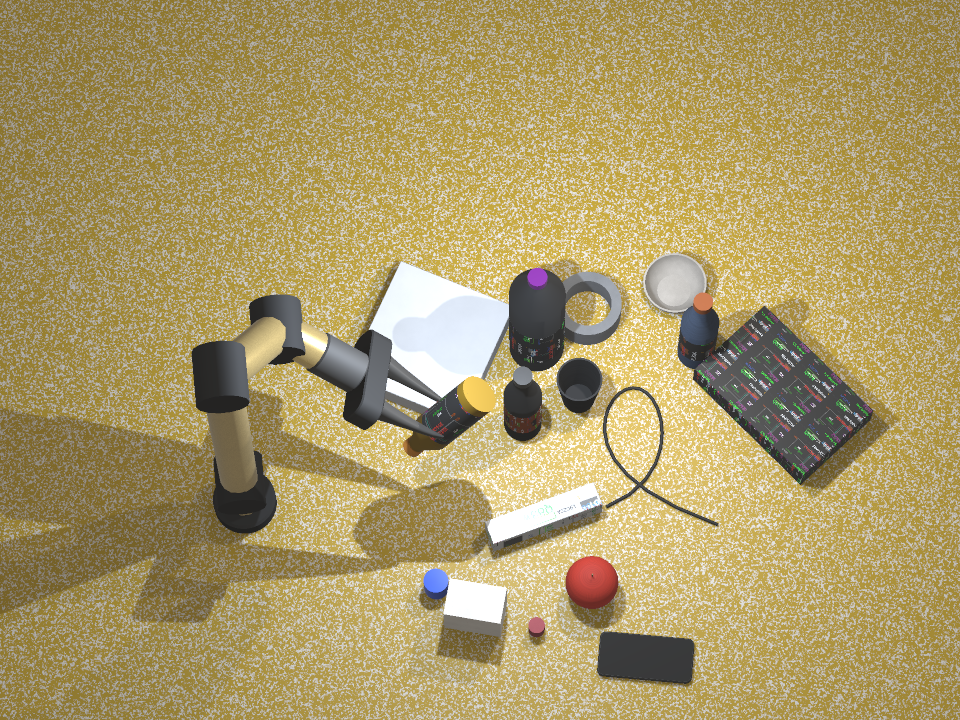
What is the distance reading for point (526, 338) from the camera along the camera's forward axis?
5166mm

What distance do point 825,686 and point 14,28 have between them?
1.726 m

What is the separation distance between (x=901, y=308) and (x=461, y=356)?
2.344ft

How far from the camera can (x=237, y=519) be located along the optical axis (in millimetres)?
5193

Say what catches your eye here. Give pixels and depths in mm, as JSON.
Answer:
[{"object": "box", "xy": [782, 394], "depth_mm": 5234}, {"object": "cylinder", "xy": [436, 583], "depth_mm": 5148}]

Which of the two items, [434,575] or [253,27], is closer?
[434,575]

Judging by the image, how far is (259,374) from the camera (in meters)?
5.309

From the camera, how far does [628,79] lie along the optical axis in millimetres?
5471

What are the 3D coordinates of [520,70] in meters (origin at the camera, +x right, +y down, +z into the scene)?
(0.067, -0.478, 5.479)

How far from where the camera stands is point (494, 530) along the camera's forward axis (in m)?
5.173

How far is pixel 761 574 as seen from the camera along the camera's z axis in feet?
17.025

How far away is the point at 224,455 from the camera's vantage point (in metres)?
4.909

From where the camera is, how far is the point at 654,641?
16.887ft

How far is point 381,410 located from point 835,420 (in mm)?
797

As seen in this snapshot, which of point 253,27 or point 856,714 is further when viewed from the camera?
point 253,27

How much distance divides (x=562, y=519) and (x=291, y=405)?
477 mm

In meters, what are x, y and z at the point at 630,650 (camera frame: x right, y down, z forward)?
(0.233, 0.451, 5.143)
